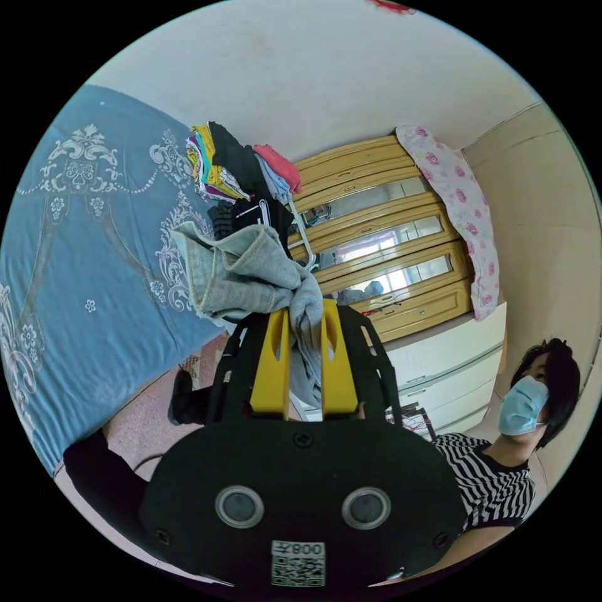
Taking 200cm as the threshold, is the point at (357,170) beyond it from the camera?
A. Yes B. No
B
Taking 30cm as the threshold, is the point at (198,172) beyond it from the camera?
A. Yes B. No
A
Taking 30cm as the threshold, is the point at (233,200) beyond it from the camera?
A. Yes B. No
A
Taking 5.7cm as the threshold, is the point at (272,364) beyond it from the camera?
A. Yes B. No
A
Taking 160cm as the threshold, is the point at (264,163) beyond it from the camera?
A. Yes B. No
B
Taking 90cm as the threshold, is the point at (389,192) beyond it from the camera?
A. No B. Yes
B
